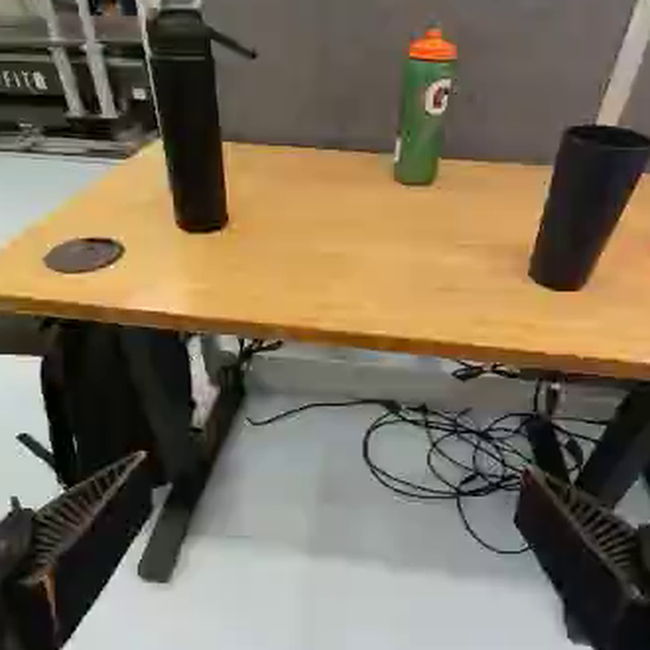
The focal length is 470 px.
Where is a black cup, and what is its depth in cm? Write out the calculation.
Pixel: (601, 160)
Endpoints: (549, 191), (616, 220)
Size in pixels = √((616 − 549)² + (220 − 191)²) = 73 px
Physical size ≈ 7.6 cm
Distance from the camera = focal length × physical size ÷ size in pixels = 470 × 7.6 ÷ 73 = 48.9 cm
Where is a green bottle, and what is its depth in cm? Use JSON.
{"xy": [430, 56], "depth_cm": 68.7}
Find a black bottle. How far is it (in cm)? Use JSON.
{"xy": [182, 62], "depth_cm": 50.1}
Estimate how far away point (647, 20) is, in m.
0.769
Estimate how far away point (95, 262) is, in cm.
56.4
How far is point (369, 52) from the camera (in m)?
0.854
